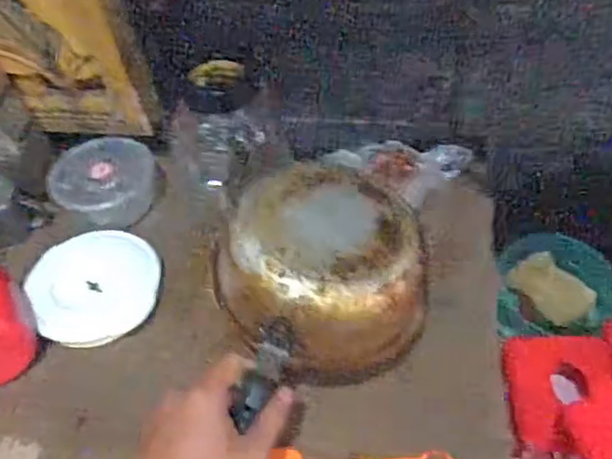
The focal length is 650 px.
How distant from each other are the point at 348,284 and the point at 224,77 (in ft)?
0.896

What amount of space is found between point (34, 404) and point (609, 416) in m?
0.525

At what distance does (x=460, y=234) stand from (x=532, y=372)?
17.5 centimetres

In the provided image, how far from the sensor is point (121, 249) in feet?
2.245

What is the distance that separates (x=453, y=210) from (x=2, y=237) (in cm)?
49.8

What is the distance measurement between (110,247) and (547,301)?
1.834ft

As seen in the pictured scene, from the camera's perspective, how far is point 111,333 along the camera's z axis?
633 mm

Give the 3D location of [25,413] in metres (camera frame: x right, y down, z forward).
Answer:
(-0.258, 0.169, 0.595)

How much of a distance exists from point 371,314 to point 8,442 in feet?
1.150

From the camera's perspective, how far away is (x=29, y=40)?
0.679 metres

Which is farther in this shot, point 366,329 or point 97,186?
point 97,186

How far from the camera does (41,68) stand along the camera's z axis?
2.306 ft

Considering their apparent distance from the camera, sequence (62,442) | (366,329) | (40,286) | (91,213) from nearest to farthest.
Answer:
(366,329), (62,442), (40,286), (91,213)

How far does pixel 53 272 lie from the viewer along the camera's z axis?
0.674 metres

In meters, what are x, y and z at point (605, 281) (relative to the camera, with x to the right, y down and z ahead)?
(0.383, 0.067, 0.825)

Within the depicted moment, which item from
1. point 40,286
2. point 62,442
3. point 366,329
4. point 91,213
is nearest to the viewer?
point 366,329

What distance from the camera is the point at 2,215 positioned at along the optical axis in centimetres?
70.9

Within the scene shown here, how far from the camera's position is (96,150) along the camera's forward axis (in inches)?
28.94

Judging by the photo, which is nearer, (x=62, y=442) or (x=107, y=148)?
(x=62, y=442)

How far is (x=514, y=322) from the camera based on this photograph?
82.6cm

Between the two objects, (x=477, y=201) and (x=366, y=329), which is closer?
(x=366, y=329)

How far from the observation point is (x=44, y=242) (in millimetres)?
723

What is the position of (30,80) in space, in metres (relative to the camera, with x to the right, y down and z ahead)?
(-0.302, -0.164, 0.711)
